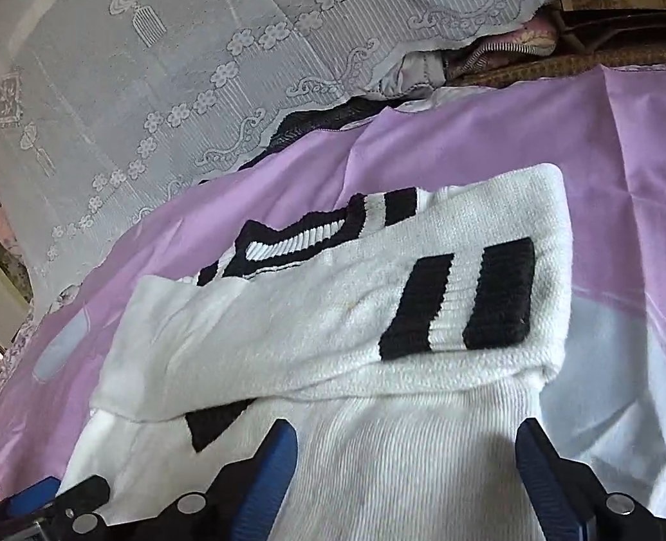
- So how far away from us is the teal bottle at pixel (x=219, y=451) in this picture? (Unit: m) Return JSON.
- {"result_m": null}
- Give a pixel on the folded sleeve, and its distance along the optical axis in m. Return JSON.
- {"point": [342, 324], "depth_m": 0.20}
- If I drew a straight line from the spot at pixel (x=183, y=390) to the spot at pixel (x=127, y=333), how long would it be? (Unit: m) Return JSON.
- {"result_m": 0.14}
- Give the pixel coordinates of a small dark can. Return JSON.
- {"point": null}
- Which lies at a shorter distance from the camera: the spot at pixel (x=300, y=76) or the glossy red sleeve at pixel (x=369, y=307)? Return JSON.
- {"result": null}
